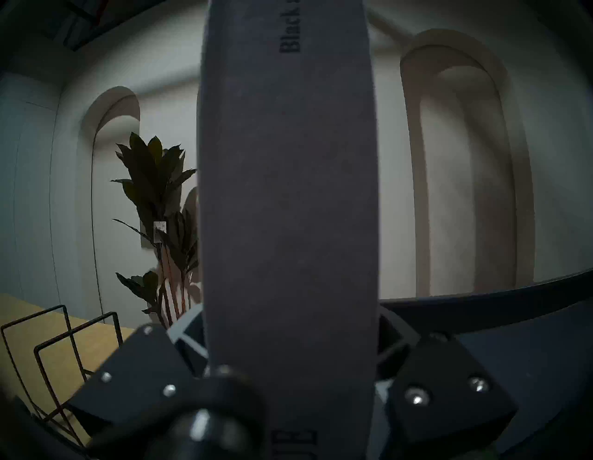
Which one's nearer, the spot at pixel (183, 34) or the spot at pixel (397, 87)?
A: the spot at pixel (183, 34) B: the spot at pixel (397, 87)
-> B
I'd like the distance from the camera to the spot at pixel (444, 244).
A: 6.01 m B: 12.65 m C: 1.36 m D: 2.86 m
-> C
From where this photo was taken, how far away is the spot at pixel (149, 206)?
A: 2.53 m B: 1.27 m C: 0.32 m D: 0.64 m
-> B
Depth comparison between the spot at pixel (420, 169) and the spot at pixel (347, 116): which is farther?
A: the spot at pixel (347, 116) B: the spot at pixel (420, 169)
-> B
